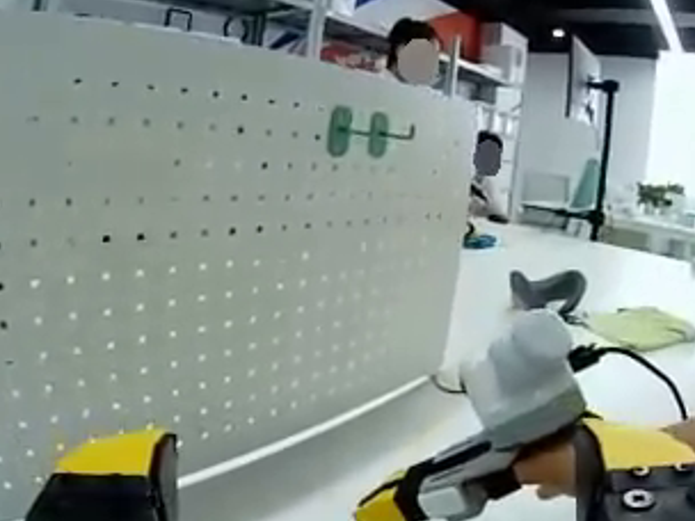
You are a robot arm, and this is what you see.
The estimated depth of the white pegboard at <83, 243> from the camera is 0.28 meters.
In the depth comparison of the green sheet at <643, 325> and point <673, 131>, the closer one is the green sheet at <643, 325>.
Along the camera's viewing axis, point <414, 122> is 0.49 meters out.
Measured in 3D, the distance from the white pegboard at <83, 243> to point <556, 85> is 6.39 meters.
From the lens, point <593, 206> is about 2.10 meters away.
